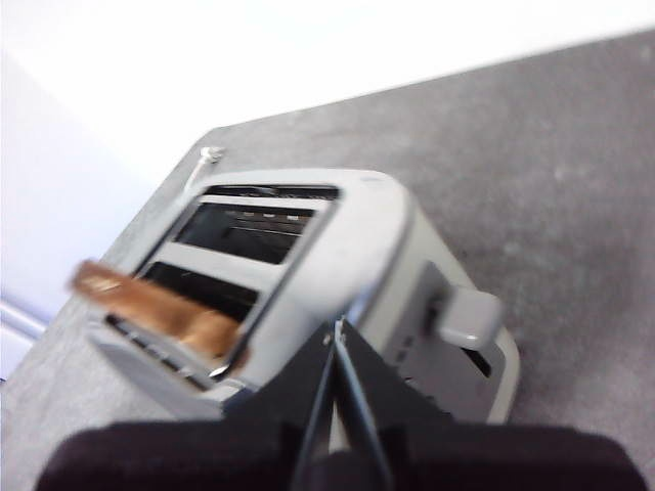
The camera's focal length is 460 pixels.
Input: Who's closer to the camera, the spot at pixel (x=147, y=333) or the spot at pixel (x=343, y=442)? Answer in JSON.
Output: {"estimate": "spot at pixel (x=343, y=442)"}
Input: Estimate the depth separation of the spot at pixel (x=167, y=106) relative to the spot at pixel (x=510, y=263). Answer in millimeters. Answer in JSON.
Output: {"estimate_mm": 642}
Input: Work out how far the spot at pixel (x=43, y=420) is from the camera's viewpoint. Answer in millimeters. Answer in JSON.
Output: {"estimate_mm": 665}
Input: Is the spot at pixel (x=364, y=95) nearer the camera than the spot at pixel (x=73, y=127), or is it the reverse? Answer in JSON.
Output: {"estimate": "spot at pixel (x=364, y=95)"}
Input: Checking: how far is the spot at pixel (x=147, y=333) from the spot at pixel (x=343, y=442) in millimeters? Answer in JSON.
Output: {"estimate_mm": 142}
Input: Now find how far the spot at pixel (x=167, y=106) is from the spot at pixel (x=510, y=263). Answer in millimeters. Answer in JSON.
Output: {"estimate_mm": 880}
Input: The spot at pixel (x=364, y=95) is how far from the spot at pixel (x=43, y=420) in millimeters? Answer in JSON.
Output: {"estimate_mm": 672}
